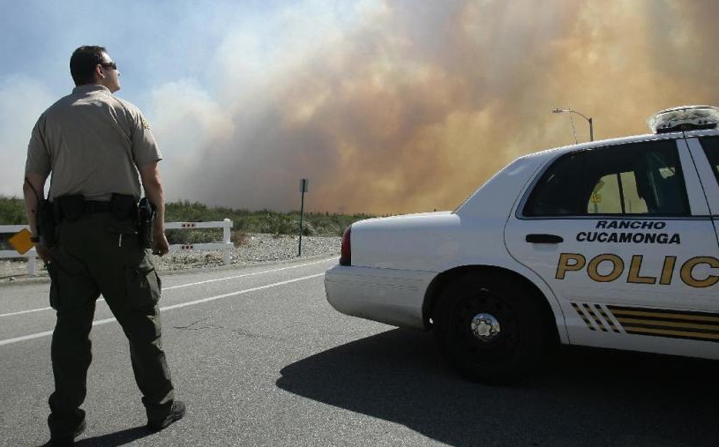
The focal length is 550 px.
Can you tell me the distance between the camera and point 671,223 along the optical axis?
9.97ft

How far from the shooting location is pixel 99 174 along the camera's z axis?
2.87 metres

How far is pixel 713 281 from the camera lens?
9.44 ft

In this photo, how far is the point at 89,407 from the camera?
3325 millimetres

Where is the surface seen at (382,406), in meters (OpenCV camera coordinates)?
(0.13, 1.06, 3.20)

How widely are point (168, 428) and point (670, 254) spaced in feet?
9.38

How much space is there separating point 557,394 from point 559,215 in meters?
1.08

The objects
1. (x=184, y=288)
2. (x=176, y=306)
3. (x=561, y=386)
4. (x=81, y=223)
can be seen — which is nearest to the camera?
(x=81, y=223)

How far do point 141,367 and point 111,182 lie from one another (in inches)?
38.9

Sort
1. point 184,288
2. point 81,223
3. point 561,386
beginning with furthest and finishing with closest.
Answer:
point 184,288 > point 561,386 > point 81,223

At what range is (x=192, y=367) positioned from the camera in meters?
4.06

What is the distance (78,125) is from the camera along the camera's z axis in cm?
287

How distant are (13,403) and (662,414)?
385 cm

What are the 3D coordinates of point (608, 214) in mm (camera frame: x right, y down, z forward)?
(1487, -53, 3268)

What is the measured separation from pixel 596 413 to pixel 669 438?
0.38 metres

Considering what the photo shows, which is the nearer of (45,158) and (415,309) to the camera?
(45,158)

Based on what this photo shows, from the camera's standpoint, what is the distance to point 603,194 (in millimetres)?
3397

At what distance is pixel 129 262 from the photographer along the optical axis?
285cm

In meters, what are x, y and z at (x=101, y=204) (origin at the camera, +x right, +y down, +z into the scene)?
(-1.33, -0.10, 2.84)

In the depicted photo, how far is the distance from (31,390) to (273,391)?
1.69 meters

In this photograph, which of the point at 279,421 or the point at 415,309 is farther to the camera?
the point at 415,309

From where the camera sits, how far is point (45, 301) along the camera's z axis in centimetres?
796

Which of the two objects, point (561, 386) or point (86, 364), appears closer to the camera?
point (86, 364)
